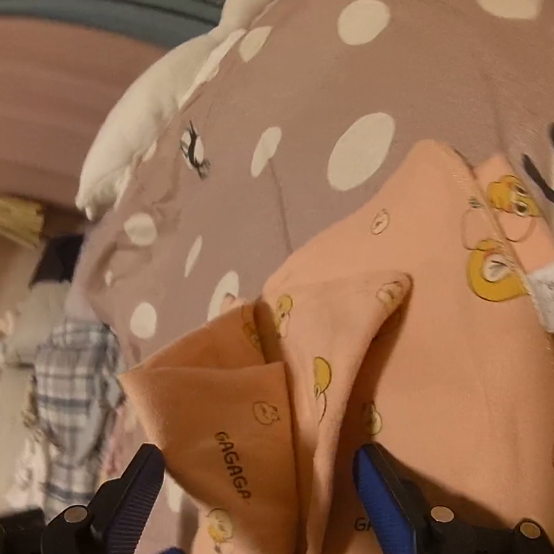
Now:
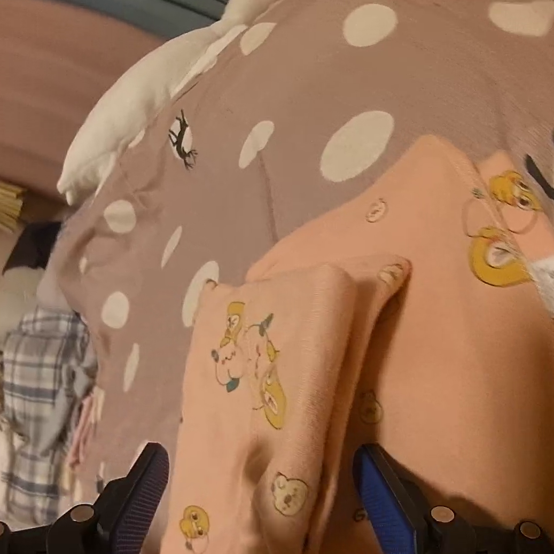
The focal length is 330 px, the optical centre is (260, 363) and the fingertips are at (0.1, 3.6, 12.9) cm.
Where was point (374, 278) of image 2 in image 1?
[373, 297]
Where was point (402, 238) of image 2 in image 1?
[403, 252]
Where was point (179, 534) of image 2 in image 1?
[208, 538]
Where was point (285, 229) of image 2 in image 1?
[298, 240]
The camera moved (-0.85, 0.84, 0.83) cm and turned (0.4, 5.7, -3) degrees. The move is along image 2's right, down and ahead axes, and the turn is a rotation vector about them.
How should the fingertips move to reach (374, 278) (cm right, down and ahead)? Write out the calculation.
Same point in image 1: (373, 297)
Lens distortion: small
Without the rotation = (373, 297) rotated by (-0.4, -5.7, 3) degrees = (340, 306)
Shift in x = 340 - 374 = -34 px
Pixels from centre = 340 - 260 = 80 px
Depth = (focal length * move right - pixels from centre * move ahead) / shift = (330 * (-0.85) - 80 * 0.83) / (-34) = (-280.5 - 66.4) / (-34) = -346.9 / (-34) = 10.2 cm
Right of the camera: about 3.8 cm
Down from the camera: about -2.8 cm
Offset = (right, down, depth) - fingertips = (3.8, -2.8, 10.2) - (0.1, 3.6, 12.9) = (3.7, -6.4, -2.7) cm
Would closing now pinch that exact spot? no
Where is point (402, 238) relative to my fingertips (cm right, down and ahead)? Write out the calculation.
Same point in image 1: (403, 252)
Lens distortion: large, but it mostly cancels out here
Without the rotation = (403, 252) rotated by (-0.4, -5.7, 3) degrees = (370, 265)
Shift in x = 370 - 402 = -32 px
Pixels from centre = 370 - 260 = 110 px
Depth = (focal length * move right - pixels from centre * move ahead) / shift = (330 * (-0.85) - 110 * 0.83) / (-32) = (-280.5 - 91.3) / (-32) = -371.8 / (-32) = 11.6 cm
Right of the camera: about 5.6 cm
Down from the camera: about -5.0 cm
Offset = (right, down, depth) - fingertips = (5.6, -5.0, 11.6) - (0.1, 3.6, 12.9) = (5.5, -8.6, -1.3) cm
Would closing now pinch that exact spot? no
